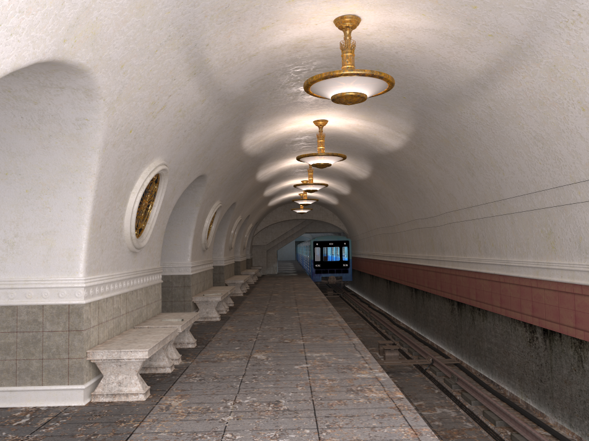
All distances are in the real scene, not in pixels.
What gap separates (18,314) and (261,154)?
790cm

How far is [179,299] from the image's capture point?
1138cm

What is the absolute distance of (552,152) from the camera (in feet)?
21.6

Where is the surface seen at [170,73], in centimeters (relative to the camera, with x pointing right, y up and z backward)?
(-123, 147, -546)

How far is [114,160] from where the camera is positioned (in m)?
5.57

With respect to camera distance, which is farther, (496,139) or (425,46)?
(496,139)

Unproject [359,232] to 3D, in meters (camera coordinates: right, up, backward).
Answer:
(3.05, -0.56, -25.61)

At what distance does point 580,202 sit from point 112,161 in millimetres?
5301

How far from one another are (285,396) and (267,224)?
24.6 meters

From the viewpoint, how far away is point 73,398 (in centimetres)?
536

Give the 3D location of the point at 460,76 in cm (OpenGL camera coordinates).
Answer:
(210, 182, -688)

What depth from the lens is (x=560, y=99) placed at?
5778 mm

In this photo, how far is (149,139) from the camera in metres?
6.26

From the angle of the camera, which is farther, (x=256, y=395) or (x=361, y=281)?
(x=361, y=281)

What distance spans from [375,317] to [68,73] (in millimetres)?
15768

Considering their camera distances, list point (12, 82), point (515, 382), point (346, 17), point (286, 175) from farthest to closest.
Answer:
point (286, 175), point (515, 382), point (346, 17), point (12, 82)

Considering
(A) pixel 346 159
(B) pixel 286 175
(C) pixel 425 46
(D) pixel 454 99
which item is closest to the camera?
(C) pixel 425 46

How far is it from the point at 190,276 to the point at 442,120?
596 cm

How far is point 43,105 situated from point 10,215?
1.32m

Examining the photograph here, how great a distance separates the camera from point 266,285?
22459 mm

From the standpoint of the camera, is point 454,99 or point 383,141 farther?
point 383,141

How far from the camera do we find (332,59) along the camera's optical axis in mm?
7350

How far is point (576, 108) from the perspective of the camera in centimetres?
565
